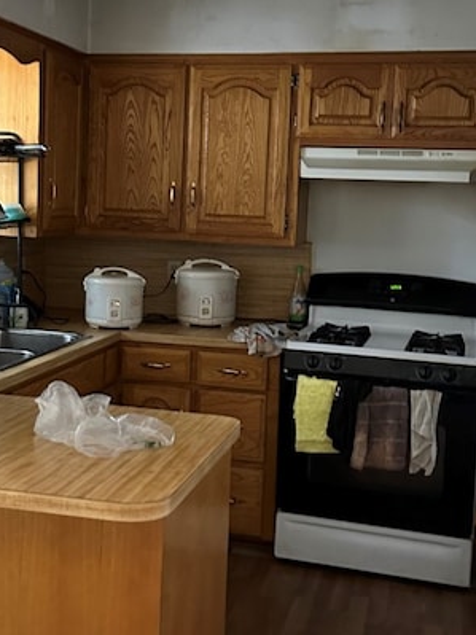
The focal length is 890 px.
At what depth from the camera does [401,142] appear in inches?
144

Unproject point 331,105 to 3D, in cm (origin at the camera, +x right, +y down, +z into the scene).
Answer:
(40, -90, 375)

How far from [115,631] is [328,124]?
252cm

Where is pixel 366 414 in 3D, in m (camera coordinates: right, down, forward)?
(0.50, 0.37, 3.50)

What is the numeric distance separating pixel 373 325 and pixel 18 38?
1.94 meters

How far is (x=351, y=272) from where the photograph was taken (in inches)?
163

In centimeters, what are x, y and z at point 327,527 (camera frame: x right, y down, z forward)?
(35, 84, 364)

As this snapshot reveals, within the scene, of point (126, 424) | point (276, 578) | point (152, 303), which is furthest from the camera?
point (152, 303)

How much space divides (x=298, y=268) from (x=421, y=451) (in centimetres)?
111

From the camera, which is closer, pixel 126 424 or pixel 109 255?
pixel 126 424

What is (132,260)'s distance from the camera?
14.3ft

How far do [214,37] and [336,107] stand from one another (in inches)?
25.4

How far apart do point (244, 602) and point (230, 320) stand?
127 centimetres

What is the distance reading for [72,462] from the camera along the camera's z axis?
1883 mm

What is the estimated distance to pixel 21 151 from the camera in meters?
3.25

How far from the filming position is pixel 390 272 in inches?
162

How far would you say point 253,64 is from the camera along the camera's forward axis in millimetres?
3836

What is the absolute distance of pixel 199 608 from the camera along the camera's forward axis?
2.09m

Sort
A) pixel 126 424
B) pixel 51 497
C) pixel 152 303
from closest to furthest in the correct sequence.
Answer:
pixel 51 497
pixel 126 424
pixel 152 303

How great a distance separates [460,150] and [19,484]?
2495 mm

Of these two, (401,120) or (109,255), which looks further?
(109,255)

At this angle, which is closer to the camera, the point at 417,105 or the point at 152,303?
the point at 417,105

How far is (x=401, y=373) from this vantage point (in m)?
3.46
